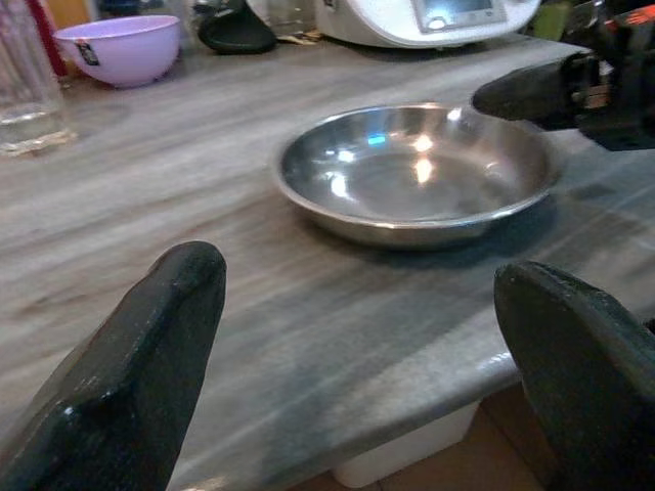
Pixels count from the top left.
Comparing the surface at 166,101 and the surface at 175,446, the more distant object is the surface at 166,101.
The real-world distance between the surface at 499,32 and the surface at 166,101 is approximately 39.5 cm.
Of the surface at 89,356 and the surface at 333,33, the lower depth value goes to the surface at 89,356.
